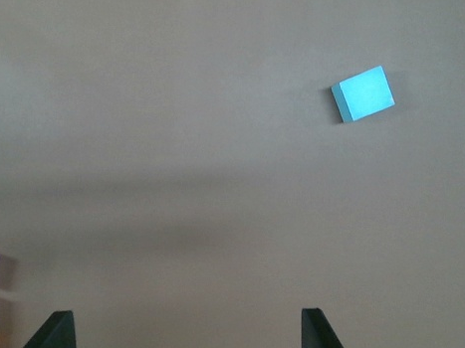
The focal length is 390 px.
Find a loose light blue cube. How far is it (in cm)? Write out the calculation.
Position in the image: (363, 93)
Endpoints: (337, 105), (388, 85)
Size in the image = √((388 - 337)² + (105 - 85)²) = 55 px
True size ≈ 7.5 cm
Distance = focal length × true size / size in the image = 390 × 7.5 / 55 = 53.2 cm
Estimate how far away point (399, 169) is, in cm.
59.9
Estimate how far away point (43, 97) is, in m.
0.636
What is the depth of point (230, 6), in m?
0.592
